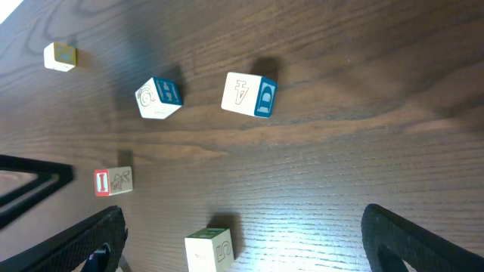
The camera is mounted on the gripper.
How far to the side of the end effector does the yellow-faced cube at (59, 53) lie?
0.27 m left.
how much further does the gripper need to advance to be level with the block at (249, 91)
0.11 m.
am I lined up on the block at (249, 91) to within 0.01 m
Reply YES or NO.
NO.
How far away does the yellow-faced cube at (59, 53) sit from the point where this was shot?
0.36 m.
Looking at the wrist feed, should the fingers be moved up or down to point at the yellow-faced cube at (59, 53)?
Up.
